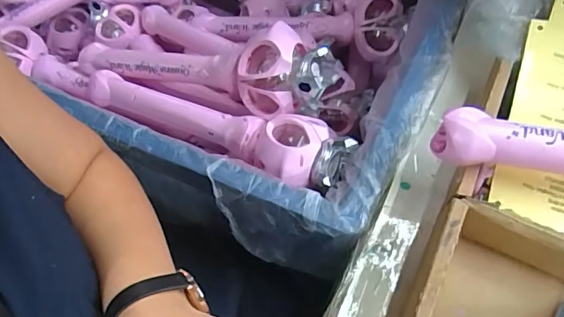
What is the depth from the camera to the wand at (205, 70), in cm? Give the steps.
Edges: (77, 58), (311, 45)
Real size across the view ≈ 29.2 cm
Size in pixels = √((311 − 77)² + (58 − 45)²) = 234 px
Focal length ≈ 470 px
Distance = focal length × real size / size in pixels = 470 × 29.2 / 234 = 58.6 cm
